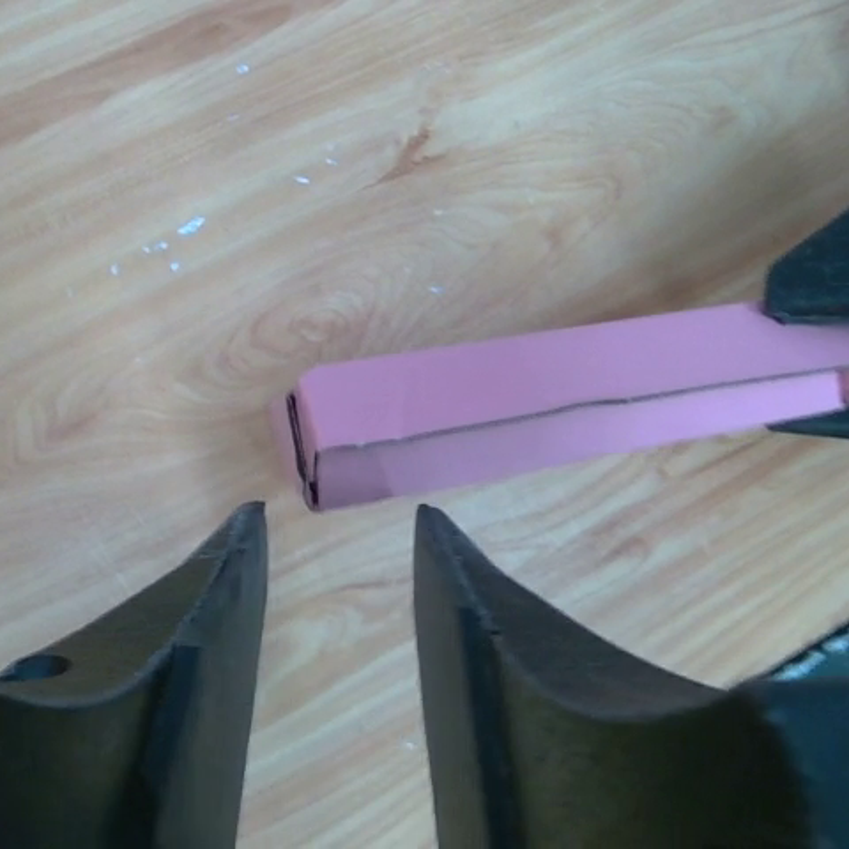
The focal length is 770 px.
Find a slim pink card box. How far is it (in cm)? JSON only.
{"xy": [428, 420], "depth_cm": 14.4}
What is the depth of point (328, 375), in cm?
14.9
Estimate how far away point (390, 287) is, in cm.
24.3
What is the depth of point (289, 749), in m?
0.230
